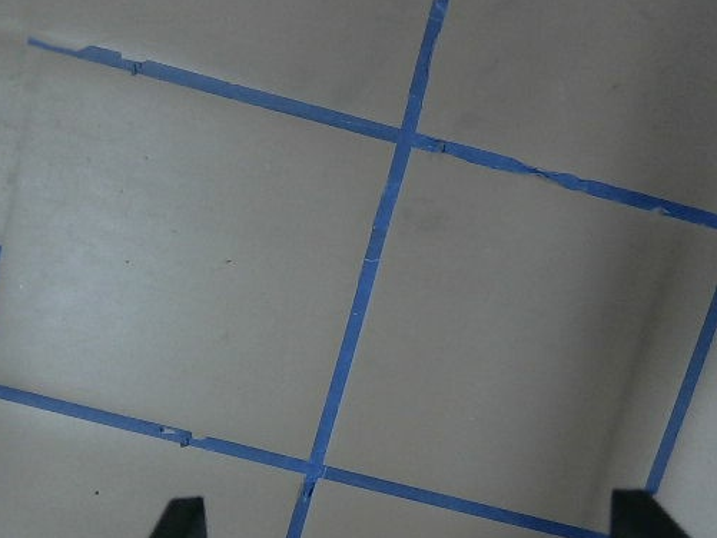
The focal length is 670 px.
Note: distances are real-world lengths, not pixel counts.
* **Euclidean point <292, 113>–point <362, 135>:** 4.7 cm.
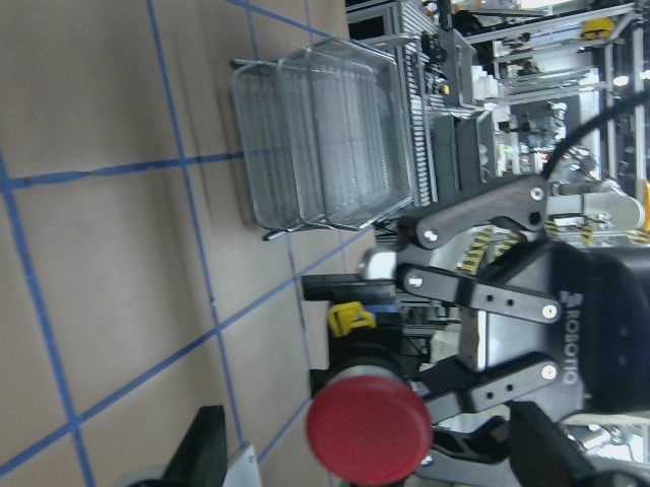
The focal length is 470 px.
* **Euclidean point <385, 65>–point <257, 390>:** 63.7 cm.
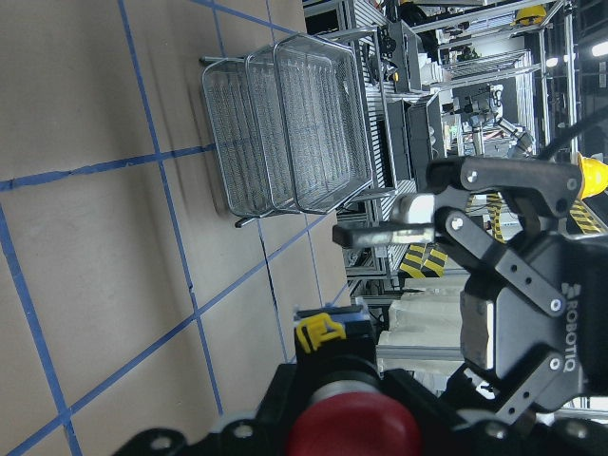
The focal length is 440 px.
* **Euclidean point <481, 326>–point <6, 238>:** 42.2 cm.
